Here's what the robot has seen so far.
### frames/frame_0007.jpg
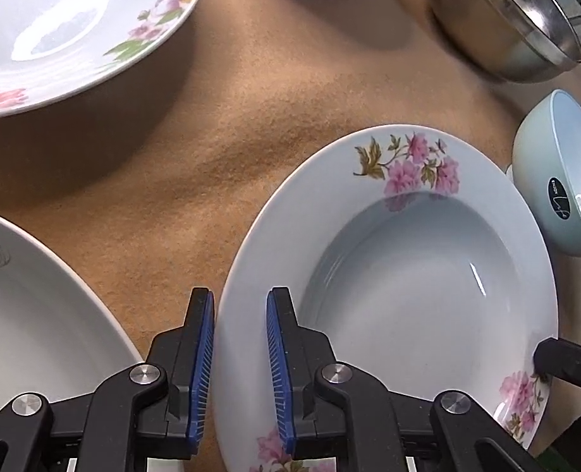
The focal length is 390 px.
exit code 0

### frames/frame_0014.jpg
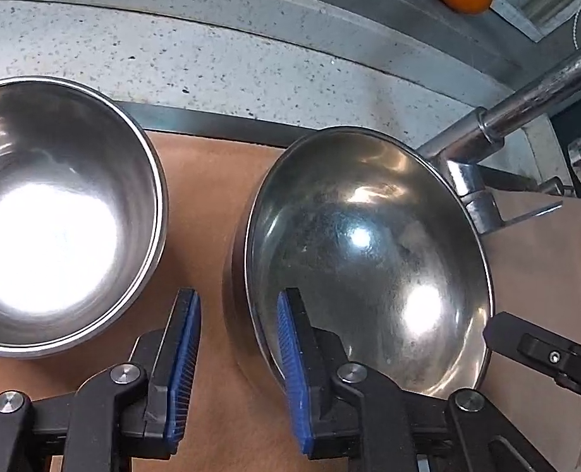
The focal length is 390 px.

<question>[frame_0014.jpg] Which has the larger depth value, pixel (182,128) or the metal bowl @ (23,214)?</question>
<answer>I'd go with pixel (182,128).</answer>
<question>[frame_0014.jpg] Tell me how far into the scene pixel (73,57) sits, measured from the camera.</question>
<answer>That's 22.1 cm.</answer>
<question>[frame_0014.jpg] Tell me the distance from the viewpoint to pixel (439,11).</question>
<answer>Close to 32.6 cm.</answer>
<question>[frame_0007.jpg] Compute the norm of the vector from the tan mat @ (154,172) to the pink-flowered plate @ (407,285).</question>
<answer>Roughly 12.0 cm in a straight line.</answer>
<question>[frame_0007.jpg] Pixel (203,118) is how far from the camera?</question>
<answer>It's about 15.7 cm away.</answer>
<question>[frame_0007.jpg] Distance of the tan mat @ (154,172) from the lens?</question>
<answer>14.6 cm.</answer>
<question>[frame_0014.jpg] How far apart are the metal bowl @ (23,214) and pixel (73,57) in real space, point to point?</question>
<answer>Best guess: 14.6 cm.</answer>
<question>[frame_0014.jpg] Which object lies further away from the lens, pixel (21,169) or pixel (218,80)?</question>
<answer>Pixel (218,80) is the more distant one.</answer>
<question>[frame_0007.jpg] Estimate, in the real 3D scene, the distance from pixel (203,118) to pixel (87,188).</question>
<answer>Straight line: 5.7 cm.</answer>
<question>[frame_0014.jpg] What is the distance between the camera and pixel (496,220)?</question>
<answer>Roughly 26.6 cm from the viewpoint.</answer>
